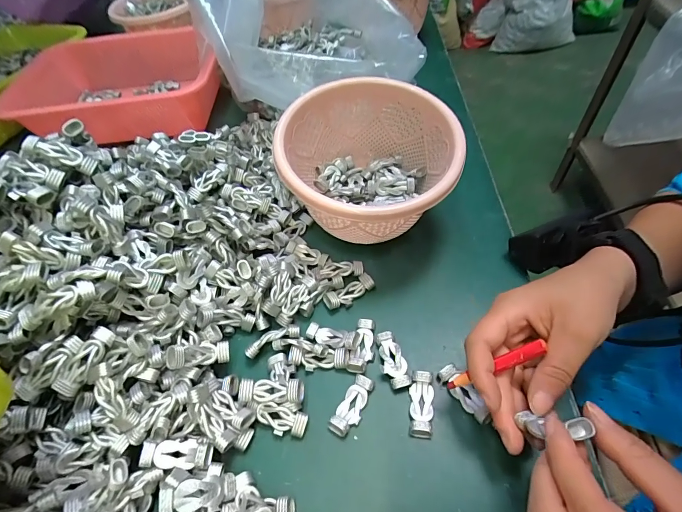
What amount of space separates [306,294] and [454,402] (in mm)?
135

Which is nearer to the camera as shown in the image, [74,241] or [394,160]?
[74,241]

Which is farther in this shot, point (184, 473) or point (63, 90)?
point (63, 90)

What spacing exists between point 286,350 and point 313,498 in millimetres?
98

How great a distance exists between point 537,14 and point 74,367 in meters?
2.56

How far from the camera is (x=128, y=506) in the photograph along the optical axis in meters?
0.22

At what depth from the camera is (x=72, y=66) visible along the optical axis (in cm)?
52.3

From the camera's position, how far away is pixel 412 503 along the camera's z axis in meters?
0.22

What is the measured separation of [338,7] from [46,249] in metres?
0.43

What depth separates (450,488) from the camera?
8.89 inches

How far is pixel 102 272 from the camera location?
24.3 centimetres

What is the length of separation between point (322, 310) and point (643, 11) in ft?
3.76

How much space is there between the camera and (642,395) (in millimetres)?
287

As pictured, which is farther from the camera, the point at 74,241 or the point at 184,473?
the point at 74,241

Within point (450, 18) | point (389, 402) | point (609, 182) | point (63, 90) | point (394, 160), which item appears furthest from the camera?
point (450, 18)

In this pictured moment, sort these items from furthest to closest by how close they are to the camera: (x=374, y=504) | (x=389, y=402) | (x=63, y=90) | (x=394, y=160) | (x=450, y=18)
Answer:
(x=450, y=18), (x=63, y=90), (x=394, y=160), (x=389, y=402), (x=374, y=504)

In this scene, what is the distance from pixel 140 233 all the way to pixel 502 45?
8.190ft

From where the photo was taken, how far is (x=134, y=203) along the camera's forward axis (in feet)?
0.95

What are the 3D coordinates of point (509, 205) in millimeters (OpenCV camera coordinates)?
(613, -183, 1337)

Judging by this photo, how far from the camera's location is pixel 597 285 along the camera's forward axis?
0.23m

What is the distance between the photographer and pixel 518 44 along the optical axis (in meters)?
2.20

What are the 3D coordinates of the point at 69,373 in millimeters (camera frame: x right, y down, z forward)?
(-176, 76, 238)

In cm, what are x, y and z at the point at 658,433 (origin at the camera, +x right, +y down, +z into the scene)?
(23.3, 13.0, 27.0)
